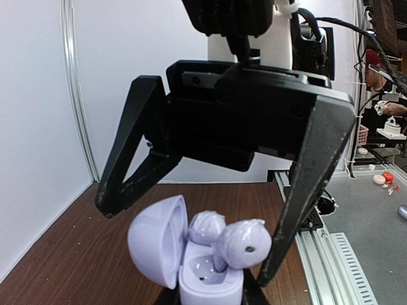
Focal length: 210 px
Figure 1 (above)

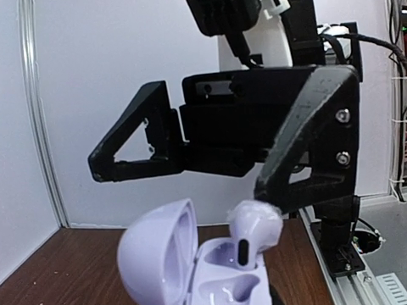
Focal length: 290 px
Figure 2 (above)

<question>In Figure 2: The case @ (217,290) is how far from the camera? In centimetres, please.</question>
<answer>7.0 cm</answer>
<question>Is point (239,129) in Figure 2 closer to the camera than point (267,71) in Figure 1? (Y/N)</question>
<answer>N</answer>
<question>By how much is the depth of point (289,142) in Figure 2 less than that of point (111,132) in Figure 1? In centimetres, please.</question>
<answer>65.5 cm</answer>
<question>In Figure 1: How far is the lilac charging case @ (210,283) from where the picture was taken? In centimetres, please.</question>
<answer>6.3 cm</answer>
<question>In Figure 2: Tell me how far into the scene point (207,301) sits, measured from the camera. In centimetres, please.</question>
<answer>6.5 cm</answer>
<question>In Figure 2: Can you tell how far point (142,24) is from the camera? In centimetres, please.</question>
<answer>67.8 cm</answer>
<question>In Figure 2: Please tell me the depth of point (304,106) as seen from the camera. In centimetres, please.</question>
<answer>10.8 cm</answer>
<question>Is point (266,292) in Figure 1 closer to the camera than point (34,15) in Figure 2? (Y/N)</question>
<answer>Y</answer>
